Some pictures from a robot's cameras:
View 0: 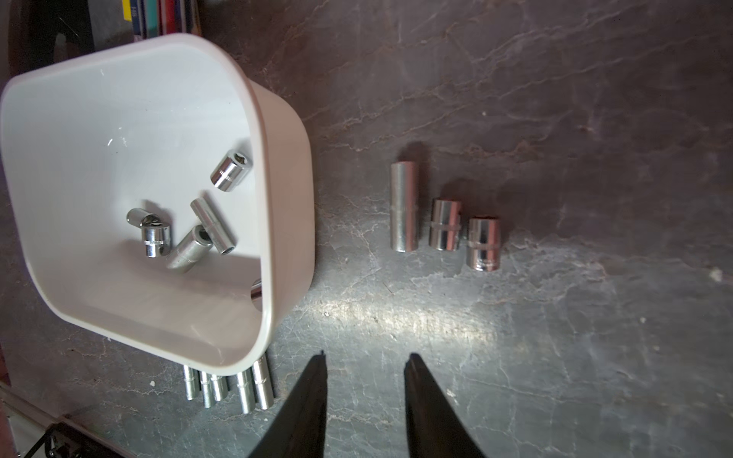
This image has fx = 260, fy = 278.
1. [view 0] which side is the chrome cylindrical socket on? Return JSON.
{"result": "right"}
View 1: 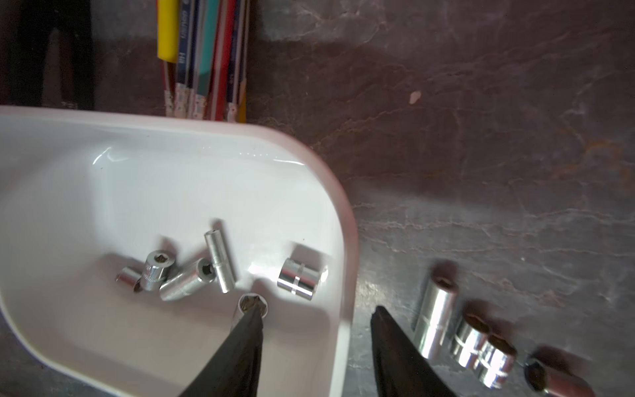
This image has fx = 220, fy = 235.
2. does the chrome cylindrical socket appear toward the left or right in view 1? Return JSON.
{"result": "left"}
